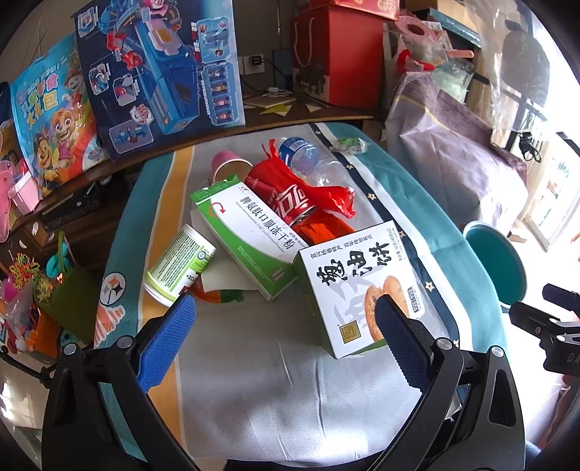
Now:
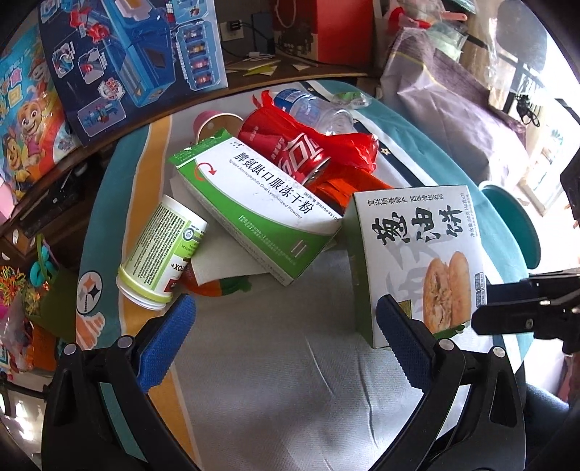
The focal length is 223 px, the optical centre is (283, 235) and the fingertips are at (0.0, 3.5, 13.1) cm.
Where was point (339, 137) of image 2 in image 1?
[321, 190]
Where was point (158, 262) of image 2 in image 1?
[177, 272]
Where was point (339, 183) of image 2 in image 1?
[318, 227]
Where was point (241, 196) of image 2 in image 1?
[241, 232]
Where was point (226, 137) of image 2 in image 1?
[235, 181]
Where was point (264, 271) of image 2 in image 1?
[253, 288]
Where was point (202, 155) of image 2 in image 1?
[216, 196]
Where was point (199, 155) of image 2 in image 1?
[214, 195]
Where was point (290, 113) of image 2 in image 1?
[292, 161]
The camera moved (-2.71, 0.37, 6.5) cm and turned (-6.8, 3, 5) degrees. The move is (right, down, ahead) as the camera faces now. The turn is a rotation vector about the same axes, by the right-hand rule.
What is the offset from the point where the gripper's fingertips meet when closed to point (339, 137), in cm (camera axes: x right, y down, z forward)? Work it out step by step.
In image 1: (321, 190)
Lens distortion: too large to triangulate
Depth ≈ 20.5 cm
Right of the camera ≈ 5.7 cm
Down from the camera ≈ -9.9 cm
From the fingertips = (right, down, depth) − fingertips = (5.7, -9.9, 20.5) − (0.0, 3.5, 13.1) = (5.7, -13.4, 7.4) cm
Between the fingers? no
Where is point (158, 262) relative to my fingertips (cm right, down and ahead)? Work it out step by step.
In image 1: (177, 272)
Lens distortion: too large to triangulate
Depth ≈ 15.1 cm
Right of the camera ≈ -9.6 cm
Down from the camera ≈ 2.1 cm
From the fingertips = (right, down, depth) − fingertips = (-9.6, 2.1, 15.1) − (0.0, 3.5, 13.1) = (-9.6, -1.4, 2.0) cm
Between the fingers? no
